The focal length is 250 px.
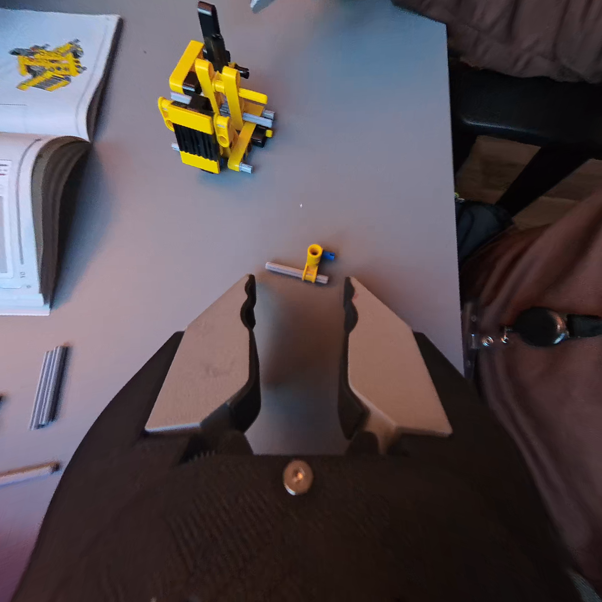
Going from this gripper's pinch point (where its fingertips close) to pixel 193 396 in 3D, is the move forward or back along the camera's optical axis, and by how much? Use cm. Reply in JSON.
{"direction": "back", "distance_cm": 8.3}

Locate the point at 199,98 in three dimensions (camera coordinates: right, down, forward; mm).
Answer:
(-56, -112, 139)

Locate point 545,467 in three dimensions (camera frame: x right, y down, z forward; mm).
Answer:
(174, 118, 180)

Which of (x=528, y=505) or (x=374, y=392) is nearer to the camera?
(x=528, y=505)

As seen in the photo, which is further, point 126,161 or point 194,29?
point 194,29

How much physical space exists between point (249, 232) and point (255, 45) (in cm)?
16.5

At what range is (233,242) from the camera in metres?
0.164

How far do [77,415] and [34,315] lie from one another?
0.211ft

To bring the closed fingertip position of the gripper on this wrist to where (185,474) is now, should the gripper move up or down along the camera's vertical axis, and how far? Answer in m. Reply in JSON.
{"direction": "down", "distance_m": 0.050}

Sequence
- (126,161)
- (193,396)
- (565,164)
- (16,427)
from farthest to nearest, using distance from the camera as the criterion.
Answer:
(565,164) > (126,161) > (16,427) > (193,396)

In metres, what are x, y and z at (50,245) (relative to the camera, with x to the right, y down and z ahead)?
(-0.145, -0.032, 0.146)

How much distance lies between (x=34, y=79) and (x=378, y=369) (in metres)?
0.294

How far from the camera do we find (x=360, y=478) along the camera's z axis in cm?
5.0

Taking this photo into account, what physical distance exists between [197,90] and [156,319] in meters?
0.142

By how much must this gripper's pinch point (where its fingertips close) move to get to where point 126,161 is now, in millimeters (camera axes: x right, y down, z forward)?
(-120, -81, 21)

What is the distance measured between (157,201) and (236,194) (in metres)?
0.052

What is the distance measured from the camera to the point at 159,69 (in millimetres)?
193

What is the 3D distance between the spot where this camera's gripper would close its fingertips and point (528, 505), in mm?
125

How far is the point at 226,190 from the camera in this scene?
17.2 cm

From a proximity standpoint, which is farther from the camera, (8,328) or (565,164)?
(565,164)

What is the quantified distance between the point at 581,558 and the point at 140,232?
1.199ft

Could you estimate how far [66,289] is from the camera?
15.1cm

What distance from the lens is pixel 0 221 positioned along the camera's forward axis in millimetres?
134

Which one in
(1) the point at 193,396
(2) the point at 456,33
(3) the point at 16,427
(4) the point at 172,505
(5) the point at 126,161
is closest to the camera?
(4) the point at 172,505

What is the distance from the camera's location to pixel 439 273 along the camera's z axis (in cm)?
16.6

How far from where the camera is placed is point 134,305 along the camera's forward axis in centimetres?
15.1

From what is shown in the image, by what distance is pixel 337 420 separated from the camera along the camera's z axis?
0.142 meters
